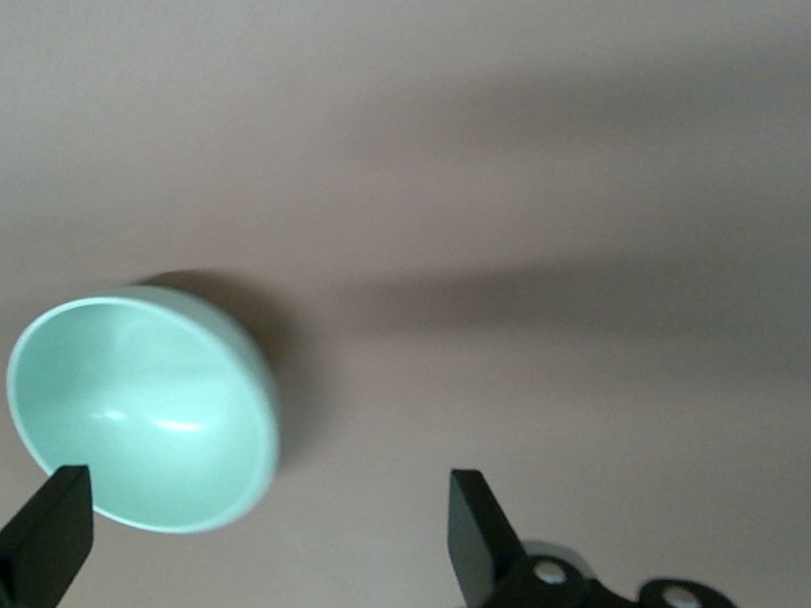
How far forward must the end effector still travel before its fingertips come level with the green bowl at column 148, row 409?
Approximately 163mm.

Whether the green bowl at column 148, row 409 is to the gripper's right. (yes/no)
No

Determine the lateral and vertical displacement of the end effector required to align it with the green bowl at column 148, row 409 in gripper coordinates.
79mm to the left, 39mm down.

